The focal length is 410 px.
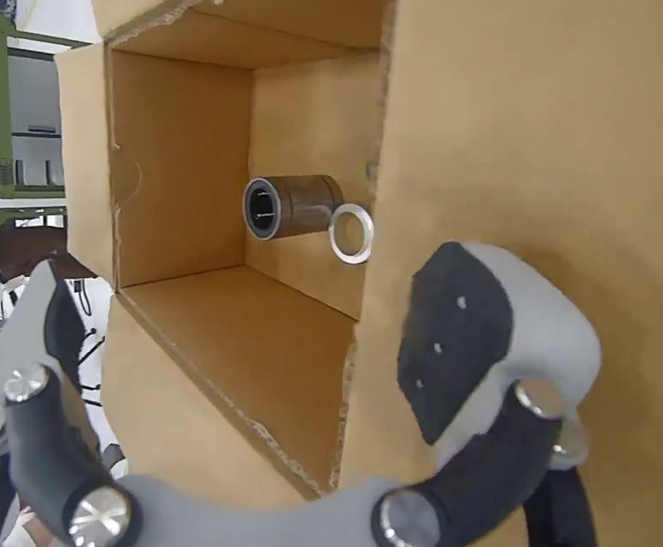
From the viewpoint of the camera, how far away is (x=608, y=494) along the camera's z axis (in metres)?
0.119

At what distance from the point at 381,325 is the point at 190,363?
0.181 meters

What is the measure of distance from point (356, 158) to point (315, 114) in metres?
0.065

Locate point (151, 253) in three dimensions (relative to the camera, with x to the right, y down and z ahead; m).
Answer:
(-0.184, -0.019, 0.388)

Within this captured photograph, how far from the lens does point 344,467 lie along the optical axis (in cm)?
17.5

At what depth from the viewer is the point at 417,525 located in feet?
0.190

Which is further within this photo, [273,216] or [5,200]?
[5,200]

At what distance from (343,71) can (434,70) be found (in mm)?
233

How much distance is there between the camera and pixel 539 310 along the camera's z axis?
3.28 inches

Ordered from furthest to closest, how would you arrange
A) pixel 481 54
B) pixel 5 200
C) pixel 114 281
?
pixel 5 200, pixel 114 281, pixel 481 54

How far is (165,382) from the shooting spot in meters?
0.296

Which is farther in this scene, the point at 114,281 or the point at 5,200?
the point at 5,200

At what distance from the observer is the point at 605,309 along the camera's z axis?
0.109 m

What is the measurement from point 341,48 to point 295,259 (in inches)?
7.99

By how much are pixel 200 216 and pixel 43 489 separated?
0.384 meters

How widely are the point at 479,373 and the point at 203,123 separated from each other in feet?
1.245

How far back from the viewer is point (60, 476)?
5.8cm

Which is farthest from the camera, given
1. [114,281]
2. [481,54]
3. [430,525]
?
[114,281]

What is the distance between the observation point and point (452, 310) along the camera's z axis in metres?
0.093

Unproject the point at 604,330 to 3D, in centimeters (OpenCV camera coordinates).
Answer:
(6.8, 1.4, 11.1)

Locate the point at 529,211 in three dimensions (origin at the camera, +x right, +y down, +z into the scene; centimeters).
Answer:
(5.2, -1.7, 11.5)

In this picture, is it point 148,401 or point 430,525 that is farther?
point 148,401

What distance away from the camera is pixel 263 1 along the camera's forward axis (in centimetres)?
19.3
